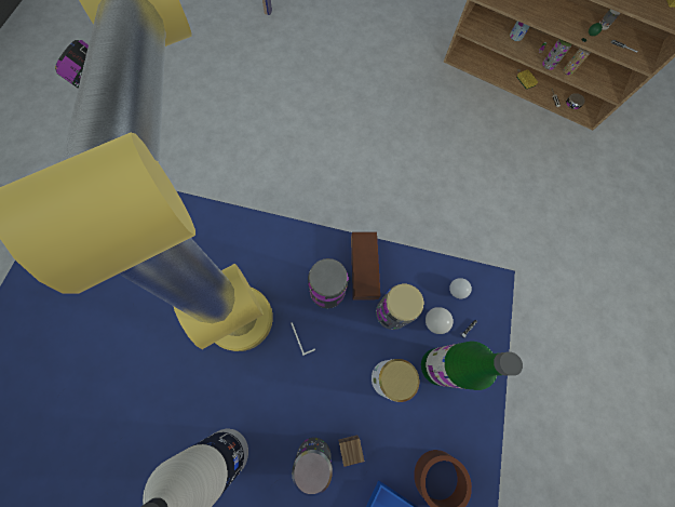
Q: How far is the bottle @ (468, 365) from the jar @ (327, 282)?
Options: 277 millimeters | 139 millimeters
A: 277 millimeters
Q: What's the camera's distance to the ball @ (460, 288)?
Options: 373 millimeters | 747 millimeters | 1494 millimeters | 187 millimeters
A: 747 millimeters
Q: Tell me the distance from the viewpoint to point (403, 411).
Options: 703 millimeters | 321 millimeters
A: 703 millimeters
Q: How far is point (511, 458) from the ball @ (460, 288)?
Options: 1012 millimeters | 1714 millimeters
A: 1012 millimeters
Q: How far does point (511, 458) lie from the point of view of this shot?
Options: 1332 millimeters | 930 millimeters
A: 1332 millimeters
